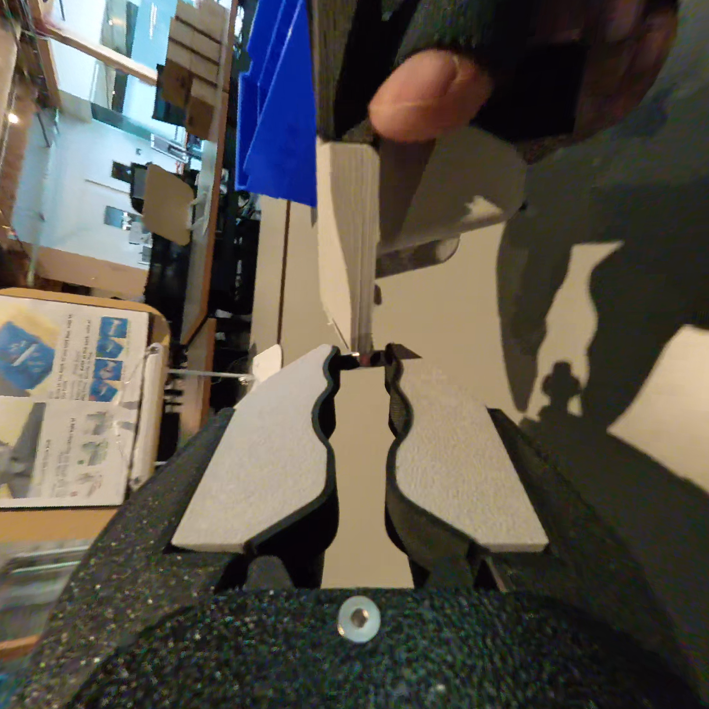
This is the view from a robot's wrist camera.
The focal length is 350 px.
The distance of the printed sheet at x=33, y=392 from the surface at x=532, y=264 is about 62.3 centimetres.
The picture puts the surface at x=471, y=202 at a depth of 10.1 centimetres.
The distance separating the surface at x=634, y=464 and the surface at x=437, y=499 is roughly 12.4 centimetres.
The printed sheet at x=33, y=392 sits 49.2 centimetres from the camera.
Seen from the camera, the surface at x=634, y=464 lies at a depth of 14.1 centimetres.
